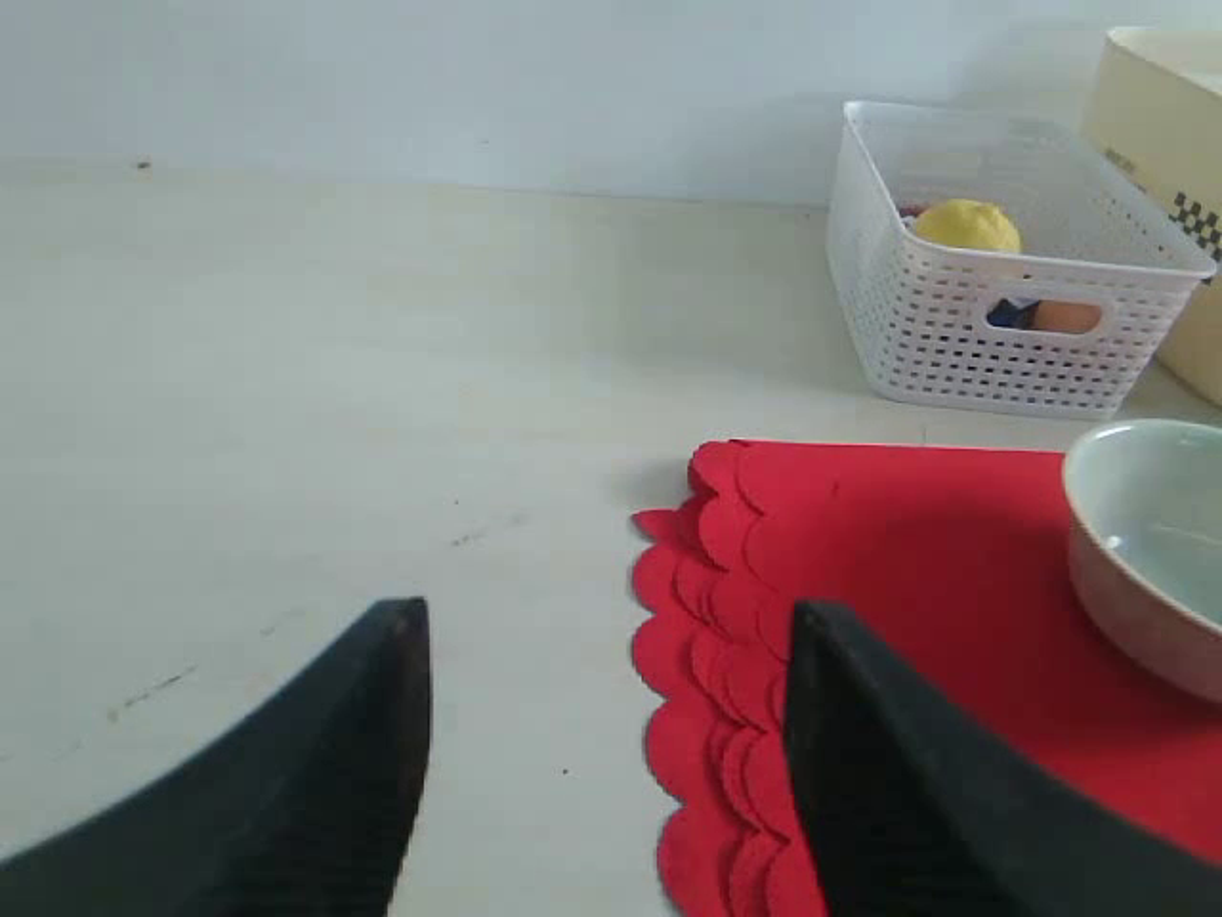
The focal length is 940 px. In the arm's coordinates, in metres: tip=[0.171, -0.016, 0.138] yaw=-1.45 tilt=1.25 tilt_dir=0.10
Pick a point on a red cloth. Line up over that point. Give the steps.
Red cloth: pixel (940, 543)
Spot straight below the gripper: below the image
Offset right in the image ≈ 0.151 m
Offset up in the image ≈ 0.198 m
Image right, in the arm's axes = (cos(yaw), sin(yaw)) = (cos(-1.45), sin(-1.45)) = (0.121, -0.993)
Image up, in the arm's axes = (-sin(yaw), cos(yaw)) = (0.993, 0.121)
Move = offset right × image right + offset up × image up = 0.151 × (0.121, -0.993) + 0.198 × (0.993, 0.121) = (0.215, -0.126) m
Goal = tip + move = (0.171, -0.016) + (0.215, -0.126) = (0.386, -0.142) m
Distance to move = √(0.215² + (-0.126)²) = 0.249 m
Lined up to begin with (within 0.02 m)? 0.249 ≥ 0.02, so no
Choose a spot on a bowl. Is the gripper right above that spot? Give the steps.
Bowl: pixel (1142, 478)
Spot straight below the gripper: below the image
Offset right in the image ≈ 0.227 m
Offset up in the image ≈ 0.211 m
Image right, in the arm's axes = (cos(yaw), sin(yaw)) = (cos(-1.45), sin(-1.45)) = (0.121, -0.993)
Image up, in the arm's axes = (-sin(yaw), cos(yaw)) = (0.993, 0.121)
Move = offset right × image right + offset up × image up = 0.227 × (0.121, -0.993) + 0.211 × (0.993, 0.121) = (0.237, -0.200) m
Goal = tip + move = (0.171, -0.016) + (0.237, -0.200) = (0.408, -0.216) m
Distance to move = √(0.237² + (-0.200)²) = 0.310 m
Lined up (within 0.02 m)? 0.310 ≥ 0.02, so no
